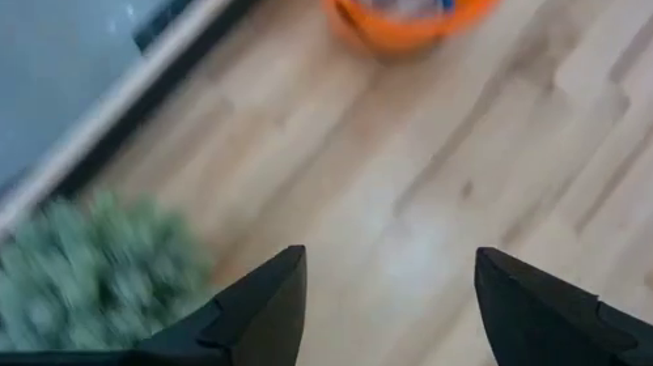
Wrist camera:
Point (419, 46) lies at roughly 17.0 in from the camera.
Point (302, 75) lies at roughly 16.6 in from the camera.
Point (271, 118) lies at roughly 16.5 in from the camera.
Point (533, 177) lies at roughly 17.0 in from the camera.
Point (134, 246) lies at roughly 11.4 in from the camera.
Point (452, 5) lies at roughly 14.9 in from the camera.
